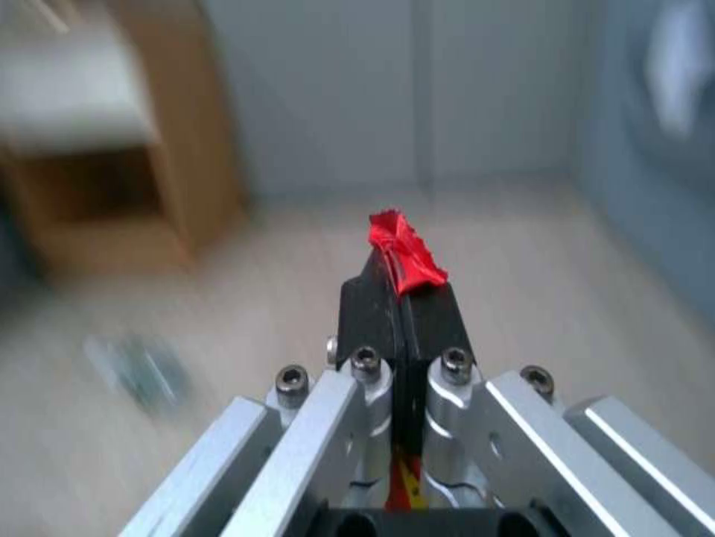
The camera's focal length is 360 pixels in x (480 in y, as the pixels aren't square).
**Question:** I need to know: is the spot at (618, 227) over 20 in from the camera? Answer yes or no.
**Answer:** yes

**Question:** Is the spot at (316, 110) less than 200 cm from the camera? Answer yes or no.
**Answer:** yes

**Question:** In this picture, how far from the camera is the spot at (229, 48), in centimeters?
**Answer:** 94.4 cm

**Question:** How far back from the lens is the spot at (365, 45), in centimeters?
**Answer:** 90.0 cm

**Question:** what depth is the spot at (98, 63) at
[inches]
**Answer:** 26.3 in

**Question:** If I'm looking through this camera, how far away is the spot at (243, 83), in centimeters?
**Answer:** 97.3 cm

